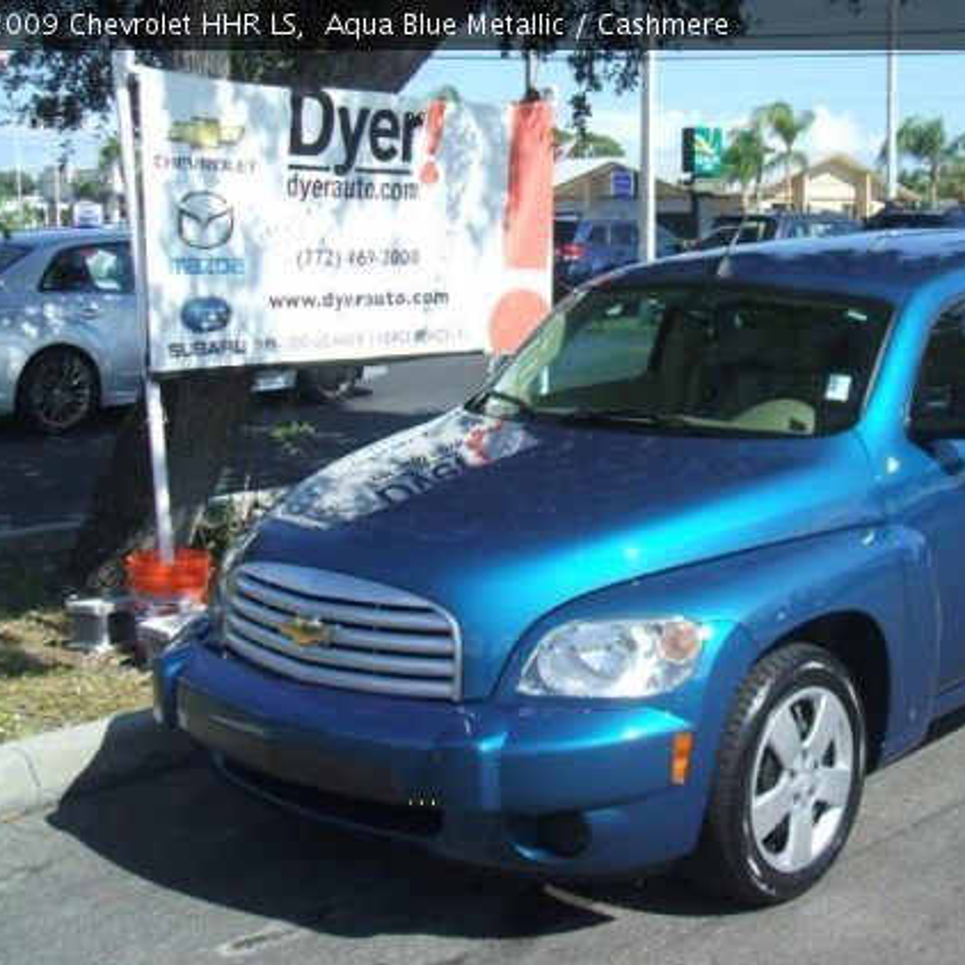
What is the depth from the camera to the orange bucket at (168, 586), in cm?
601.6
